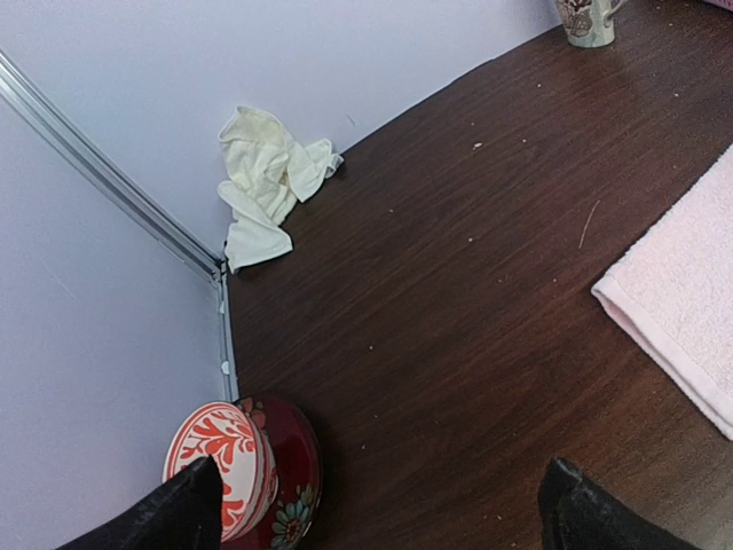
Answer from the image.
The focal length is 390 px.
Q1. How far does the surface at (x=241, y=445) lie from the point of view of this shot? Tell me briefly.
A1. Somewhere near 248 mm.

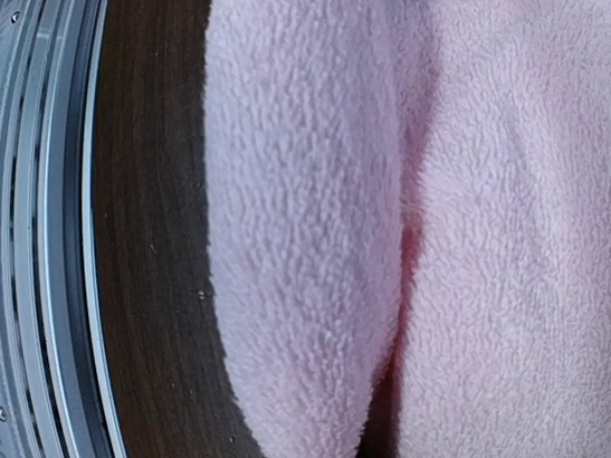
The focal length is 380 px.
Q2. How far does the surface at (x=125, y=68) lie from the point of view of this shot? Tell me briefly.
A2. Somewhere near 146 mm.

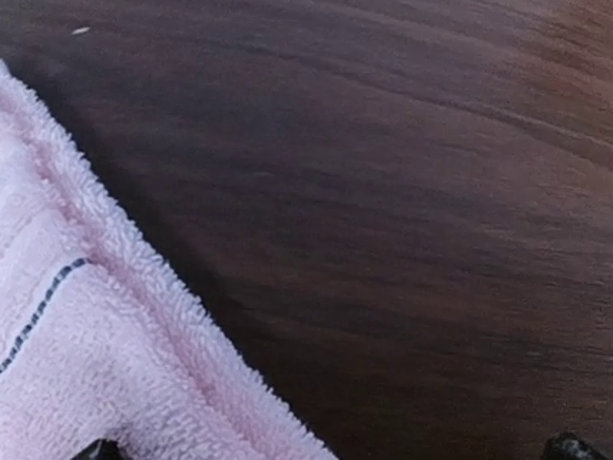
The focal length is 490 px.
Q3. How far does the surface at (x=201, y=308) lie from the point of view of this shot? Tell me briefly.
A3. Somewhere near 114 mm.

